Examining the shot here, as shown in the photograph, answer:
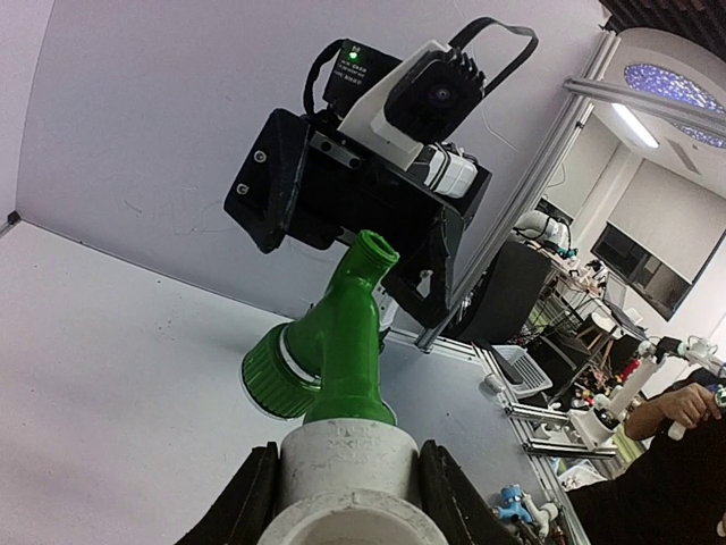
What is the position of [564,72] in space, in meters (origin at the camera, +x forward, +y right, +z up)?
(0.672, 0.452, 0.414)

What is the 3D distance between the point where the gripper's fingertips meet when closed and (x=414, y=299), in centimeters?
12.0

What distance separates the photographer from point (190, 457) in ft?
1.489

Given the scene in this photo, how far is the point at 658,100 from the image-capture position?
1.494 feet

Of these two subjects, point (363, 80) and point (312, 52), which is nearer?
point (363, 80)

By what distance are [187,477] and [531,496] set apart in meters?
0.664

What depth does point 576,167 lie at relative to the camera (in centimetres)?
492.3

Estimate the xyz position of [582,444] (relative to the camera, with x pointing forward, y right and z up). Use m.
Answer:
(0.856, 0.630, -0.492)

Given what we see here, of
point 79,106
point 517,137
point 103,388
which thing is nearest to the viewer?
point 103,388

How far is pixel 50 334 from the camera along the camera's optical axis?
0.479 metres

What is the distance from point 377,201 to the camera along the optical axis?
0.230m

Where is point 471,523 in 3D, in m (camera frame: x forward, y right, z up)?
(0.059, 0.022, -0.048)

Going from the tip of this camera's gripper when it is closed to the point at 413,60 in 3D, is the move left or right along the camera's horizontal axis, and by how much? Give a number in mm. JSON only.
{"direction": "right", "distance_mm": 31}

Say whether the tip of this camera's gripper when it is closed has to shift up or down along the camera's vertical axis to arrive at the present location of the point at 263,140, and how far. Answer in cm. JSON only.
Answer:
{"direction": "up", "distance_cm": 11.3}

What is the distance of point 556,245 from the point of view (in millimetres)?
2014

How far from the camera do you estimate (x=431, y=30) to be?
1.991 feet

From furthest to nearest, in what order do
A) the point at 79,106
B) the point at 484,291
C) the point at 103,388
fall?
the point at 484,291 → the point at 79,106 → the point at 103,388

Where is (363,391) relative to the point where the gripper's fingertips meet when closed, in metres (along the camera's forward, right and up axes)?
(0.011, 0.002, 0.016)

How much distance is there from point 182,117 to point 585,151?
18.839 ft

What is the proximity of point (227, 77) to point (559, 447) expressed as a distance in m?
1.105

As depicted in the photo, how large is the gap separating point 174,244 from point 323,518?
787 mm

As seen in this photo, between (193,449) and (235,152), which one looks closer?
(193,449)

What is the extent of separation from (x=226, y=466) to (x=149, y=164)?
1.845 feet

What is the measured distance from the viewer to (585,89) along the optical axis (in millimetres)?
632

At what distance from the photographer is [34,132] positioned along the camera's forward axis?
58.1 centimetres

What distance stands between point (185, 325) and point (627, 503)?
108.2 centimetres
